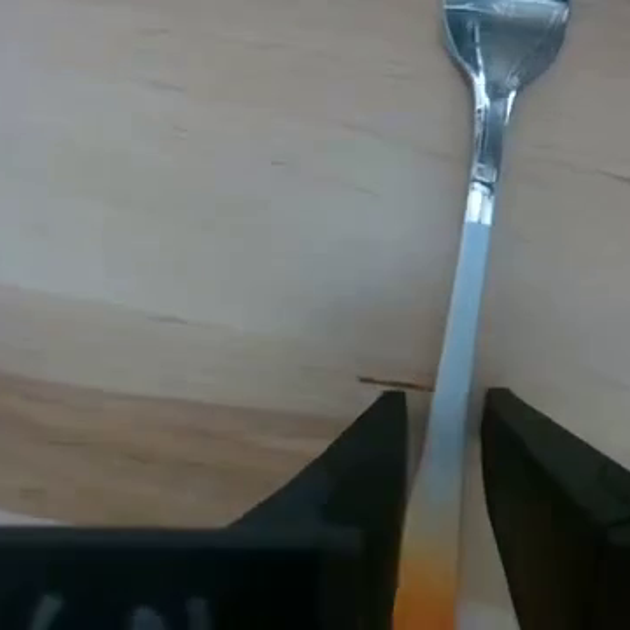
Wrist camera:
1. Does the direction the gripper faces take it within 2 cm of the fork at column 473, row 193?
no
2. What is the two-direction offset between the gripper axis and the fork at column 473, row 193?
0.5 cm to the right; 4.0 cm up
